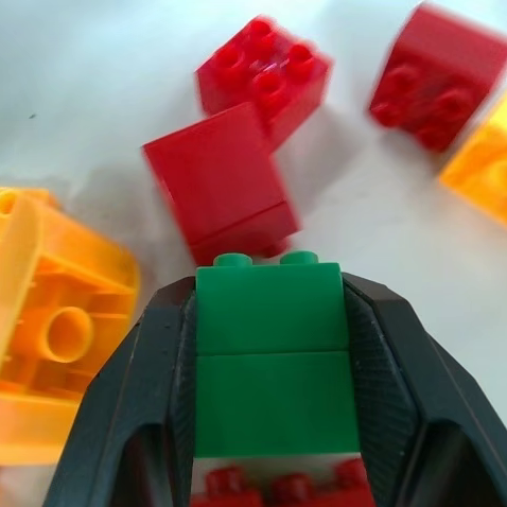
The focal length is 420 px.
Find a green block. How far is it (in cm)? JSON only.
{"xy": [281, 308], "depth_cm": 8.9}
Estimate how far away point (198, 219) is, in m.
0.114
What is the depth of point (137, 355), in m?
0.067
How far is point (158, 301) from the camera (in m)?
0.082
